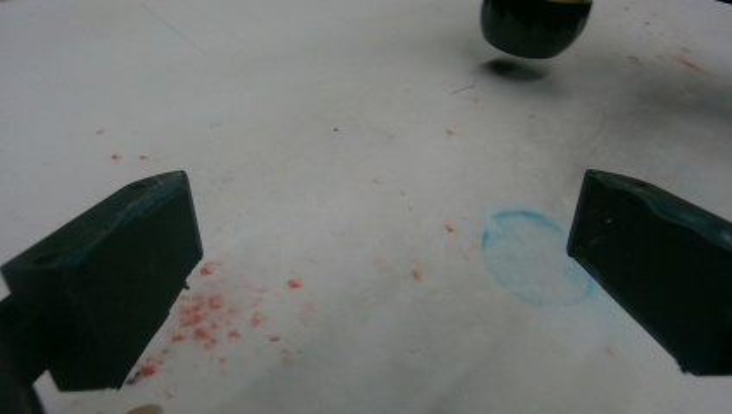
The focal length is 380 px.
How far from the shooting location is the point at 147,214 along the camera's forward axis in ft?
0.222

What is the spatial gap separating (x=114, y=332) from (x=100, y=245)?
0.57 inches

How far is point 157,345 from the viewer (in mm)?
135

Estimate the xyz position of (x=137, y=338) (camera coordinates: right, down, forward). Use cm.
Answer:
(-4.0, 2.3, 6.5)

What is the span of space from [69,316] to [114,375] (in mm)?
13

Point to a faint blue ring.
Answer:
(532,256)

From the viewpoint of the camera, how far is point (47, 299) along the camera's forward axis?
53 millimetres

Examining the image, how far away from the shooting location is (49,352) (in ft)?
0.180

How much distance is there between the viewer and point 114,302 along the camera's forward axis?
6.0cm

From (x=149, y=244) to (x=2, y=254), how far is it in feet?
0.420

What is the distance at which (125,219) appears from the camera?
63 mm

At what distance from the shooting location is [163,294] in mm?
72

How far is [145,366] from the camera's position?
128 mm

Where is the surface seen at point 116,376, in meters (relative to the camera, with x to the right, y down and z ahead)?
(-0.041, 0.028, 0.061)
